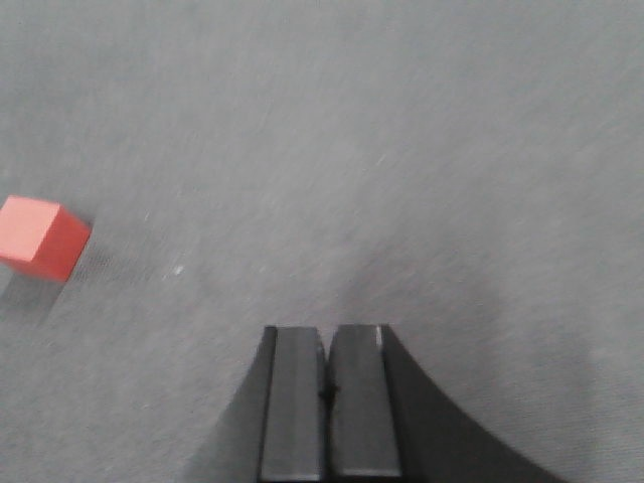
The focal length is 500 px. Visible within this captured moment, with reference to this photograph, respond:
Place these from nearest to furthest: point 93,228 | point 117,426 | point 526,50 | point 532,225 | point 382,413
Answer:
1. point 382,413
2. point 117,426
3. point 532,225
4. point 93,228
5. point 526,50

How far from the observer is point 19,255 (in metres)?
0.274

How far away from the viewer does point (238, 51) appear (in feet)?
1.247

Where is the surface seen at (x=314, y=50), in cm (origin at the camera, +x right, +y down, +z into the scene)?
(-0.6, -13.1, 37.3)

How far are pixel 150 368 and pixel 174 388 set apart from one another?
0.061 ft

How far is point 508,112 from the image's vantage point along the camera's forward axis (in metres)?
0.330

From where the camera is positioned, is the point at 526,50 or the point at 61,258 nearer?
the point at 61,258

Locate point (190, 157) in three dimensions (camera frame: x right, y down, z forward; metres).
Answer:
(-0.090, -0.046, 0.339)

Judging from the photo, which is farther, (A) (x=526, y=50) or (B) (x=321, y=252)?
(A) (x=526, y=50)

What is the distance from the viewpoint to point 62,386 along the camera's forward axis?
27.4 cm

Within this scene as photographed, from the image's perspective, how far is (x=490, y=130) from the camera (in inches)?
12.80

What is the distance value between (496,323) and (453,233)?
57 millimetres

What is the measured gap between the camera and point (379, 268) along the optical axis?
290 mm

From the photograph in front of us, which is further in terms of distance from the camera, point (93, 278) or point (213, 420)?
point (93, 278)

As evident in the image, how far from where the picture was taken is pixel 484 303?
0.275 m

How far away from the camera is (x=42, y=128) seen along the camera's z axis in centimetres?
36.4

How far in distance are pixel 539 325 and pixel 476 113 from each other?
0.145 metres

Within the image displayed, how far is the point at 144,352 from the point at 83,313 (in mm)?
47

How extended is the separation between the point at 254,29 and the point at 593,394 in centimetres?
33.4

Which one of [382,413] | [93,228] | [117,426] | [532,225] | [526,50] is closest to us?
[382,413]

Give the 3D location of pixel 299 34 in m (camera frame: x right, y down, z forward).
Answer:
(-0.018, -0.146, 0.383)

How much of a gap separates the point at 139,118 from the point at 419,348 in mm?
251

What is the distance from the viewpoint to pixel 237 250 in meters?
0.303
